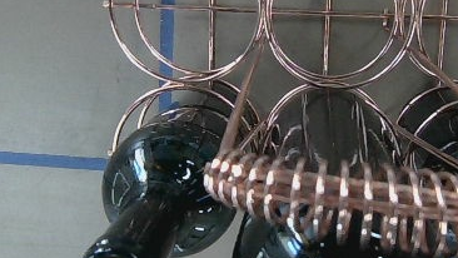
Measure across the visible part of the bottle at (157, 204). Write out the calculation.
Physical span ≈ 6.5 cm
Endpoints: (113, 153), (198, 251)
Span in pixels = √((198 - 113)² + (251 - 153)²) = 130 px
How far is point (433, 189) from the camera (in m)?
0.139
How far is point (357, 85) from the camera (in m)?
0.413
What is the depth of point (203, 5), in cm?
43.5
